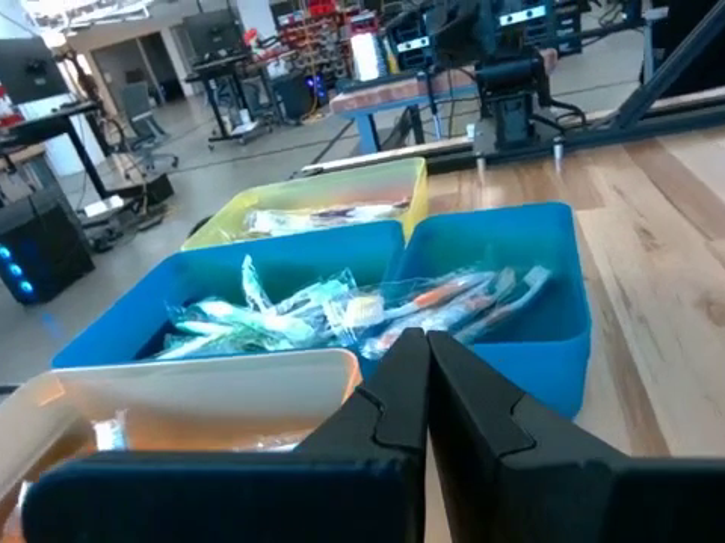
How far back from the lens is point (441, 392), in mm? About 85 mm.
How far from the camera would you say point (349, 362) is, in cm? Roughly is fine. Approximately 28 cm.
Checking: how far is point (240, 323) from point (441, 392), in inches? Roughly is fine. They're about 14 in apart.
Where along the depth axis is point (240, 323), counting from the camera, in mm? Point (240, 323) sits about 414 mm away.
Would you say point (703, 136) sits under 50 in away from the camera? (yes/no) yes
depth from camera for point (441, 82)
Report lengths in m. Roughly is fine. 1.62 m or so.
